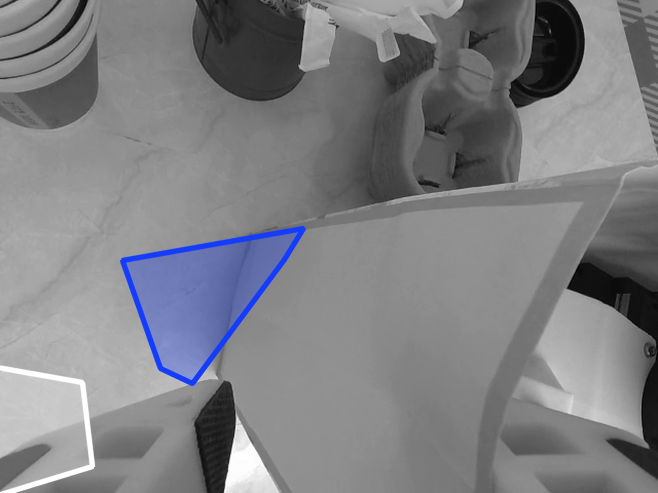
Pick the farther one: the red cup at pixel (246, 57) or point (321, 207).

point (321, 207)

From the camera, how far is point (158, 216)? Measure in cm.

28.8

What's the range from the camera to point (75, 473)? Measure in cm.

5.6

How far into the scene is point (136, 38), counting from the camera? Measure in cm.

28.6

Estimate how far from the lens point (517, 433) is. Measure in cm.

6.9

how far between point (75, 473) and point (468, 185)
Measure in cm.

31.9

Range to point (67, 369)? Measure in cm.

26.3

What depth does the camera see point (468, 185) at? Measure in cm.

32.4

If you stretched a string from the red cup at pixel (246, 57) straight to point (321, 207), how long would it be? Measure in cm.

12.9

